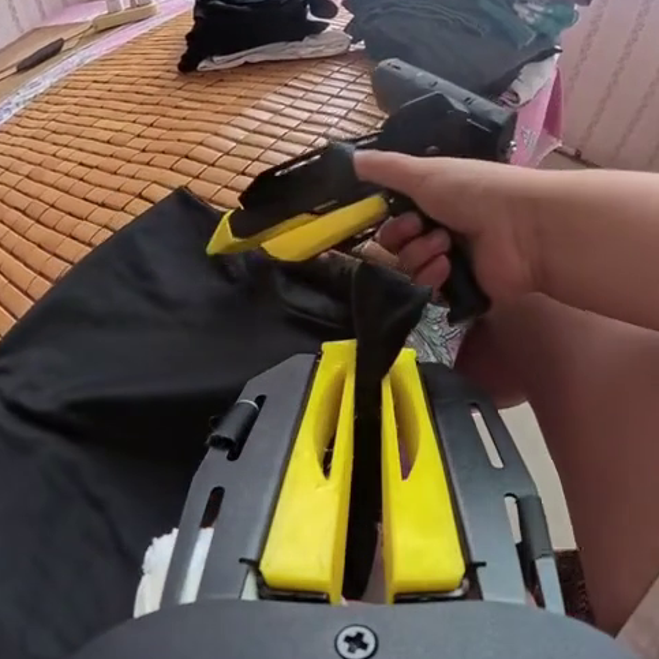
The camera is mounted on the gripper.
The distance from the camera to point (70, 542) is 233 millimetres.
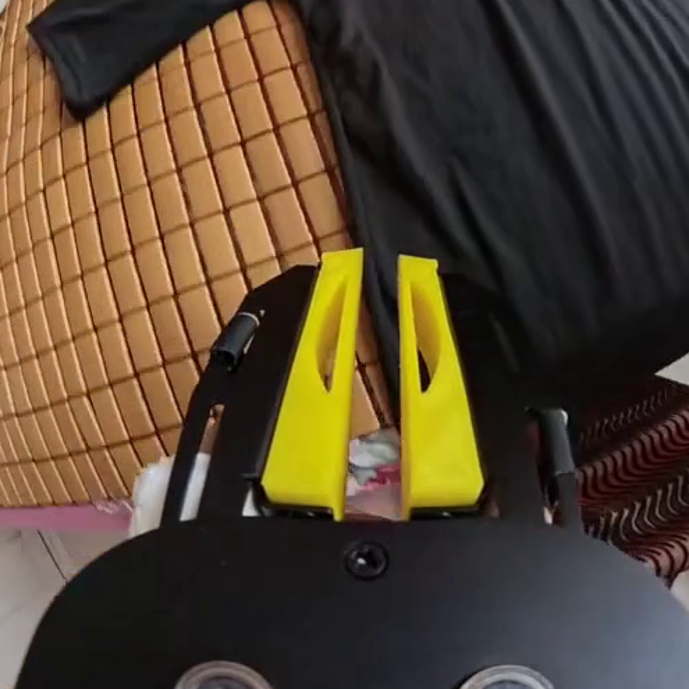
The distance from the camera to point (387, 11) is 228 millimetres.
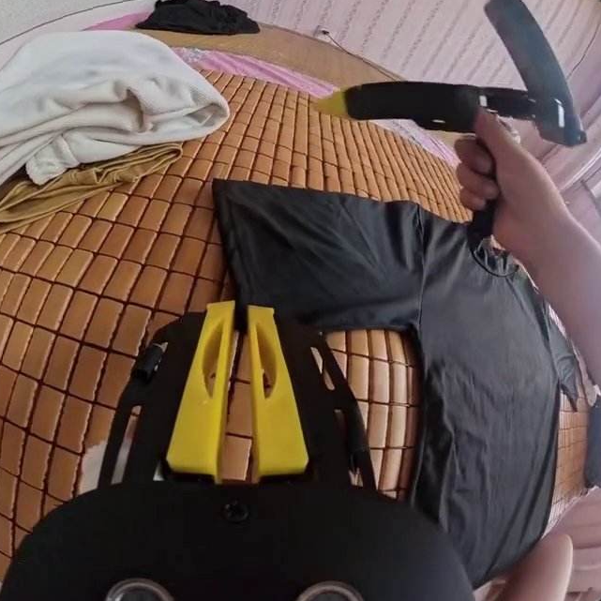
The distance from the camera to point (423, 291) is 351 millimetres.
